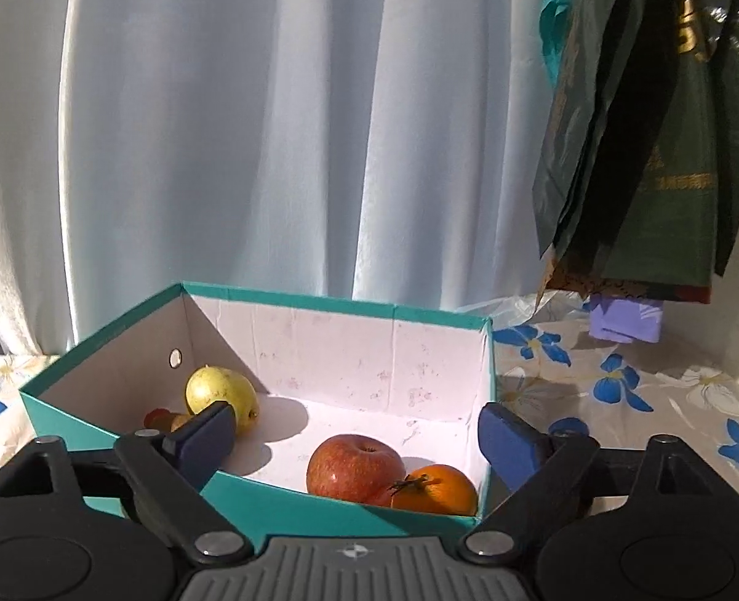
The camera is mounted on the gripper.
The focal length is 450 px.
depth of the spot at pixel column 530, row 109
The camera is 493 mm from the spot at pixel column 530, row 109.

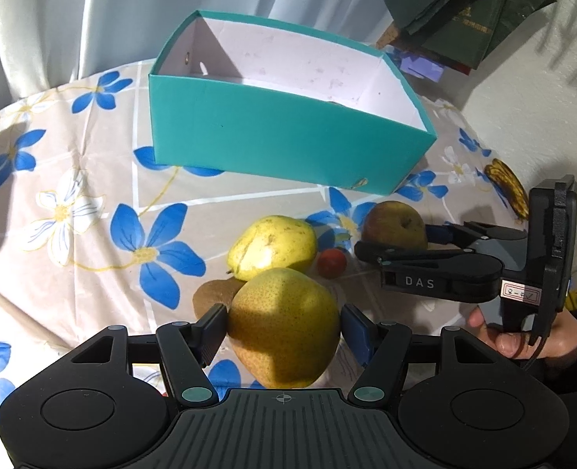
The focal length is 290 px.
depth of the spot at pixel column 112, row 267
The camera is 217 mm from the spot at pixel column 112, row 267.

